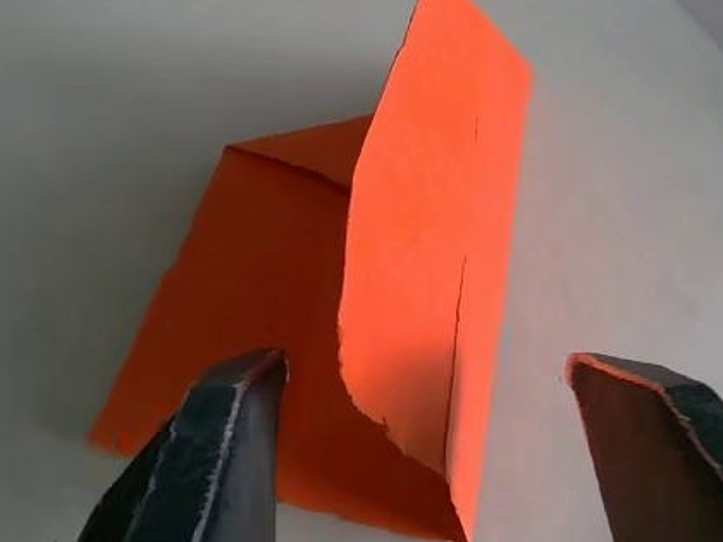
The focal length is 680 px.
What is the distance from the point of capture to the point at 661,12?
0.822 feet

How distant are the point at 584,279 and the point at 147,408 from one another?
109mm

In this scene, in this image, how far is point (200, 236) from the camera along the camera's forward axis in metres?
0.158

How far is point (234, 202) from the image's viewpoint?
165 millimetres

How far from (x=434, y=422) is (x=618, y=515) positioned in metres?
0.037

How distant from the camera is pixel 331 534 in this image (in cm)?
12.4

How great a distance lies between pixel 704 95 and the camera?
9.00 inches

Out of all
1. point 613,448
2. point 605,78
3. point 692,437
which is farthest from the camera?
point 605,78

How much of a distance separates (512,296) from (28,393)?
10.7cm

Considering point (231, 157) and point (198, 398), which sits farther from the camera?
point (231, 157)

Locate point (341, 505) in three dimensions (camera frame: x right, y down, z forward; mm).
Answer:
(-4, 44, 126)

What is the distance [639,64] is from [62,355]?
0.202m

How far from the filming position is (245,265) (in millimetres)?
156

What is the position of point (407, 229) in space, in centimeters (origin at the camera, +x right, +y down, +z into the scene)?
(0.8, -0.7, 11.5)

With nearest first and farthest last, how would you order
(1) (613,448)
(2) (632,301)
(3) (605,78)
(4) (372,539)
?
(1) (613,448) → (4) (372,539) → (2) (632,301) → (3) (605,78)

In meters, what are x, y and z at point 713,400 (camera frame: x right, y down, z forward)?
(0.040, 0.015, 0.074)

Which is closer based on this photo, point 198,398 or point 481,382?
point 198,398

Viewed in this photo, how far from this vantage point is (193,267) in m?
0.154

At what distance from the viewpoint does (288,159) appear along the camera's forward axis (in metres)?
0.174

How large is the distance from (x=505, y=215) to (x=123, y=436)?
100 mm

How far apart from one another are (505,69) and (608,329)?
76 mm

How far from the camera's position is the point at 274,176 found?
17.2 cm

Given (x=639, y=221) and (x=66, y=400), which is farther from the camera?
(x=639, y=221)
